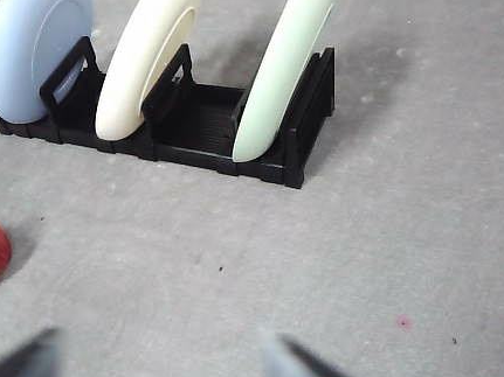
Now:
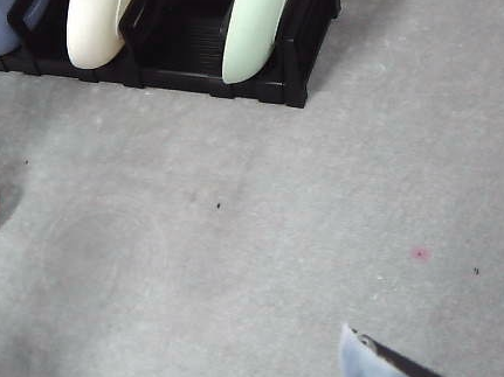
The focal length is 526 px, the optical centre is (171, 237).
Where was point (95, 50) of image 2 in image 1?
[118, 125]
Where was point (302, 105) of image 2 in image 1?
[299, 186]
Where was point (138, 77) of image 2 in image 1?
[152, 151]
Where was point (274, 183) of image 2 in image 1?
[272, 252]
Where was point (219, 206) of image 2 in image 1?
[221, 269]
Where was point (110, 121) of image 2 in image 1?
[123, 188]
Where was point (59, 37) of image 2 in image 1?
[81, 112]
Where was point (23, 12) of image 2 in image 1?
[54, 87]
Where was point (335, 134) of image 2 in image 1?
[328, 213]
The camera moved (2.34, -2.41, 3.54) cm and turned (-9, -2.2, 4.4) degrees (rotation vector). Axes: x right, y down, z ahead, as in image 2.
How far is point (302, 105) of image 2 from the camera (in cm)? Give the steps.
Match in image 1: (299, 186)
Lens distortion: small
With the camera's turn undone = (299, 186) rotated by (9, 2.2, -4.4) degrees = (317, 89)
Shift in y = 89 - 105 = -16 px
Pixels from centre = 89 - 237 = -148 px
Depth = (focal length * move down - pixels from centre * move ahead) / shift = (526 * (-2.41) - (-148) * 3.54) / (-16) = (-1267.66 - (-523.92)) / (-16) = -743.74 / (-16) = 46.5 cm
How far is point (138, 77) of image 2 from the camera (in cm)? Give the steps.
Match in image 1: (152, 151)
Lens distortion: small
With the camera's turn undone = (152, 151) rotated by (9, 2.2, -4.4) degrees = (162, 64)
Shift in x = 162 - 138 = 24 px
Pixels from centre = 162 - 171 = -9 px
Depth = (focal length * move right - pixels from centre * move ahead) / shift = (526 * 2.34 - (-9) * 3.54) / 24 = (1230.84 - (-31.86)) / 24 = 1262.7 / 24 = 52.6 cm
